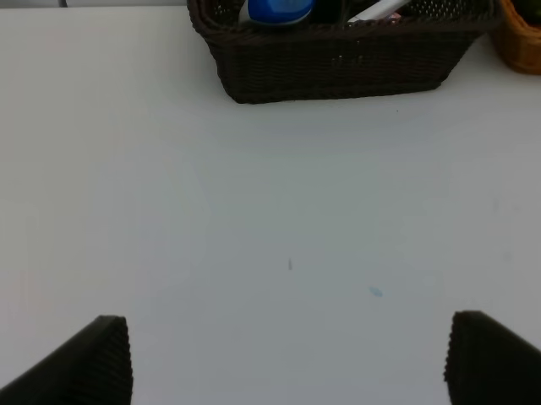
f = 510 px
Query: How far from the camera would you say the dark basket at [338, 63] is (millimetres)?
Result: 497 mm
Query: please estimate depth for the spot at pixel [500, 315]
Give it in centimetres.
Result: 41.6 cm
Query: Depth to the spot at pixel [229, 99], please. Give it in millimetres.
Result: 540 mm
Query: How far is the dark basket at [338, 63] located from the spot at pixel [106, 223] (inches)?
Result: 10.3 in
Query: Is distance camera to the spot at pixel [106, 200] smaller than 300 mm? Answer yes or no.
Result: no
